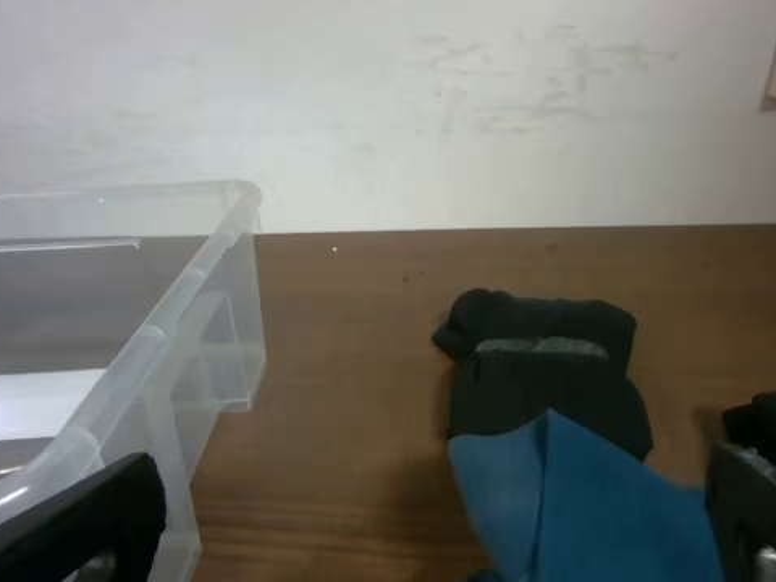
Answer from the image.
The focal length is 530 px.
The gap from the gripper tips to the black garment at x=492, y=316 is around 32 centimeters.
In the plane at right angles to the fingers, the tool must move to align with the blue cloth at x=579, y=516 by 6 centimeters right and 9 centimeters down.
The off-center distance of the container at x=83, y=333 from the gripper centerline is 28 centimeters left.
The image puts the blue cloth at a depth of 20 centimeters.
